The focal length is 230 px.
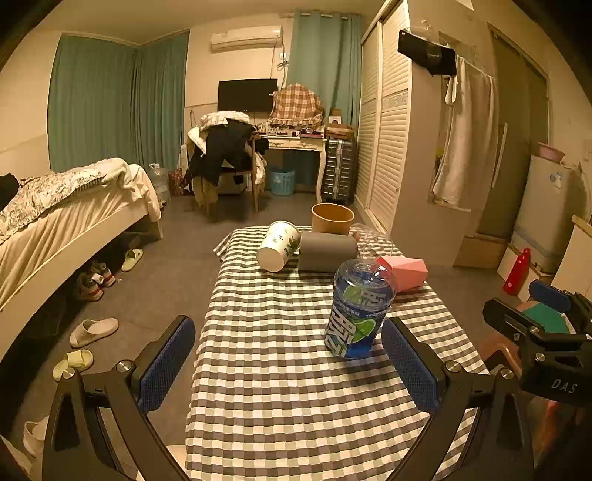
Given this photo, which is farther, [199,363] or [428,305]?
[428,305]

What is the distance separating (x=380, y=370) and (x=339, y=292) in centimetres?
12.1

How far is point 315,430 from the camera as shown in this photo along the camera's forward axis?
176mm

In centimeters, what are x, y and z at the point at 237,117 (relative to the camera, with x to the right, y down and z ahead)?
(-39.2, -106.9, 152.8)

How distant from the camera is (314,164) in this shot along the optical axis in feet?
8.258

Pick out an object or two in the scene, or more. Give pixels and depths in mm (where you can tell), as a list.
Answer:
- brown paper bowl [332,218]
- grey cylindrical cup [327,252]: 381 mm
- grey-and-white checked tablecloth [296,388]: 221 mm

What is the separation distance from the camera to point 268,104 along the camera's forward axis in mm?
2292

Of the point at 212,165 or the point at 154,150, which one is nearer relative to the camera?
the point at 212,165

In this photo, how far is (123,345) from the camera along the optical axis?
73.8 cm

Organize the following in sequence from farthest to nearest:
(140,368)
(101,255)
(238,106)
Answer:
(238,106) → (101,255) → (140,368)

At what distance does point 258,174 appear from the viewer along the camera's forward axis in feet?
6.228

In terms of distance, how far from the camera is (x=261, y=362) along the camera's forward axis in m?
0.249

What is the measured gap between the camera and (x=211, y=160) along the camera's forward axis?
1525mm

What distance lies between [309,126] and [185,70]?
199.2 cm

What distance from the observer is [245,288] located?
37.0 centimetres

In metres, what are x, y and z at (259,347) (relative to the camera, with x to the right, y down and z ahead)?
(-0.035, 0.118, 0.269)

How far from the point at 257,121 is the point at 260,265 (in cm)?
260.6

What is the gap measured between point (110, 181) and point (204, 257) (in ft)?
2.531
